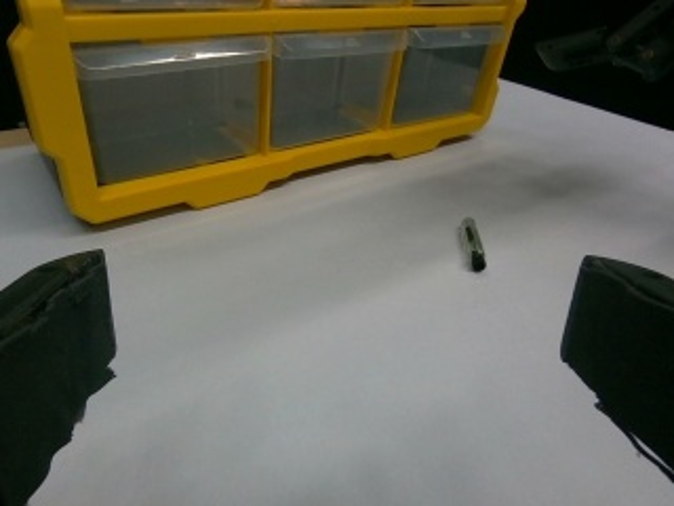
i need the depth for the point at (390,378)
The point at (390,378) sits about 21.3 cm away.
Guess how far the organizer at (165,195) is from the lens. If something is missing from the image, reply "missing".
It's about 28.5 cm away.
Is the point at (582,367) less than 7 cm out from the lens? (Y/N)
N
